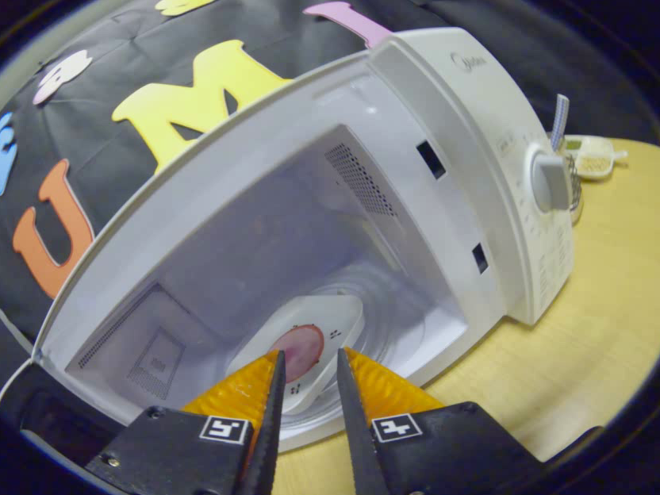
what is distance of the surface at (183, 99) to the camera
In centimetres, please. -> 42.8 centimetres
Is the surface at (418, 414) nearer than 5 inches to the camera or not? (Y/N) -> Y
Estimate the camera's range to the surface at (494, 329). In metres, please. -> 0.194 metres
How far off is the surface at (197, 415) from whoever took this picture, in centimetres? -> 6.4 centimetres
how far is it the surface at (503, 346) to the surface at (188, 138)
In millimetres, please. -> 633 millimetres
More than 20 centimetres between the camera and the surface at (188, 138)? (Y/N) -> Y
